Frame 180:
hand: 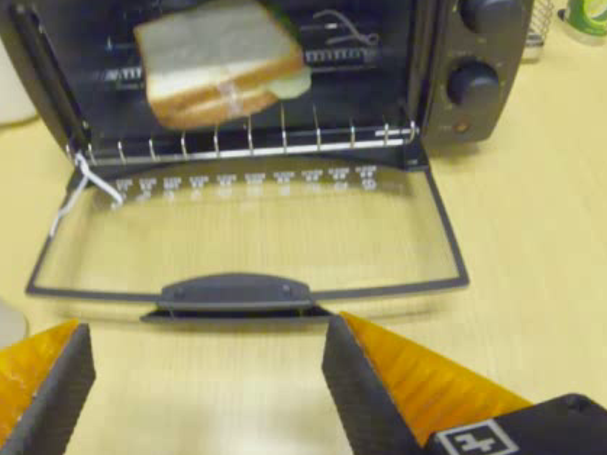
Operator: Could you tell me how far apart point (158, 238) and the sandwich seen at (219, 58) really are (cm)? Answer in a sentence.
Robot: That's roughly 13.4 cm.
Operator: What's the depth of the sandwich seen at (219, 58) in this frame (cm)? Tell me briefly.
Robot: 25.2 cm from the camera.
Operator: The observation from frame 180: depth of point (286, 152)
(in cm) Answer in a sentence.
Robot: I'd say 29.6 cm.
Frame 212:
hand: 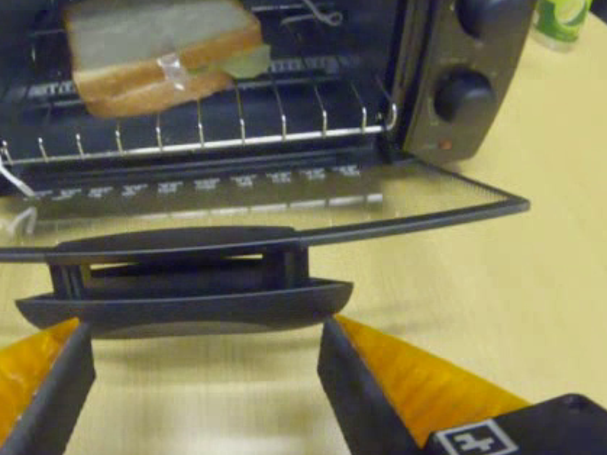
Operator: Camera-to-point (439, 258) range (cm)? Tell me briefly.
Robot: 24.8 cm, roughly.
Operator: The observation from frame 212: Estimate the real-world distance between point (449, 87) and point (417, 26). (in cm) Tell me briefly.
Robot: 4.3 cm
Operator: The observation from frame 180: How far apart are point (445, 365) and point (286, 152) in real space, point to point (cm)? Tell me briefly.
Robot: Around 20.8 cm, point to point.
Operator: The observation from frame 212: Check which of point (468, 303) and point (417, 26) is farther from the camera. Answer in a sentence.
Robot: Point (468, 303), it's more distant.
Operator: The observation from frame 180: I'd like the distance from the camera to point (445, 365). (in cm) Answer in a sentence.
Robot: I'd estimate 12.1 cm.
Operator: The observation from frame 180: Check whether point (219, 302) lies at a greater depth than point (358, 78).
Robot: Nope.
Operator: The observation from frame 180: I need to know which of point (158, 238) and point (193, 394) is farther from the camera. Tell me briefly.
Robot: Probably point (158, 238).
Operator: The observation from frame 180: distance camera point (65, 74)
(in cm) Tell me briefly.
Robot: Roughly 24.8 cm.
